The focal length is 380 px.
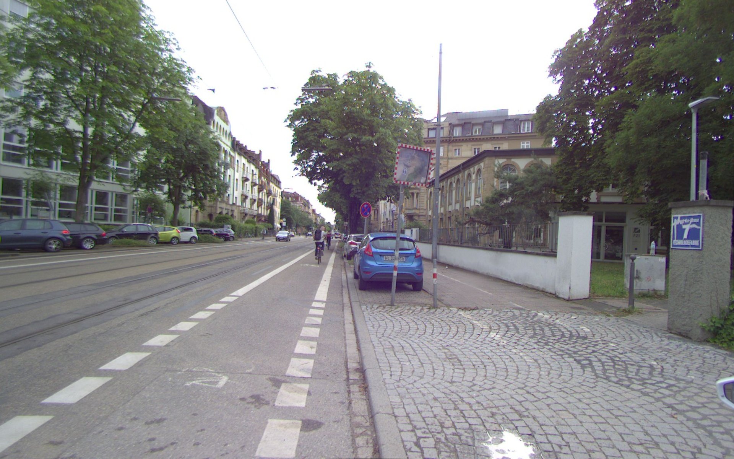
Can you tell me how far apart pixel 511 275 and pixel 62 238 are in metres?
19.4

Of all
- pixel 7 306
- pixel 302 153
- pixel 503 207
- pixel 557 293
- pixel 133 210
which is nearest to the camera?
pixel 7 306

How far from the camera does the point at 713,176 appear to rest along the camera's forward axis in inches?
481

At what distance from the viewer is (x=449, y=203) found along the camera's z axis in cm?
3890

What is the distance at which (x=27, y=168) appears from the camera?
28.0 m

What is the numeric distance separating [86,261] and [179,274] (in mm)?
4825

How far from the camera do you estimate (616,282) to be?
1023 cm

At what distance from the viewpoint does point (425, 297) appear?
845 centimetres

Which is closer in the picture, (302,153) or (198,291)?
(198,291)

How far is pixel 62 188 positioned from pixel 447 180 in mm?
35316

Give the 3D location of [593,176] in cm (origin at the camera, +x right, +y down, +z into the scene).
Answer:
(1099, -265, 1850)

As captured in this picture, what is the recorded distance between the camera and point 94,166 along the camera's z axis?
2475 centimetres

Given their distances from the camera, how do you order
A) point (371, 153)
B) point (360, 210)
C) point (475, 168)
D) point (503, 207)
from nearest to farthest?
point (360, 210)
point (371, 153)
point (503, 207)
point (475, 168)

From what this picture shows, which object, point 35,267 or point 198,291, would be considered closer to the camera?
point 198,291

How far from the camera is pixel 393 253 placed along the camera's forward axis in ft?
25.1

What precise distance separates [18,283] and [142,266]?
3753 mm

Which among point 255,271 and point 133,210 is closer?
point 255,271

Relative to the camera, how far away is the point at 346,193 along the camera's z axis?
36.1 meters

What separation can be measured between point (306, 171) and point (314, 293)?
104 ft

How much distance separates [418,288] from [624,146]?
10.6 m

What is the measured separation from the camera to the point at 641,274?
9211mm

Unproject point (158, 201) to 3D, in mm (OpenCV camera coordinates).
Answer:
(-23039, -3182, 41066)

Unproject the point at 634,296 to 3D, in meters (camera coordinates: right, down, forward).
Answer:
(6.23, 1.45, 8.86)
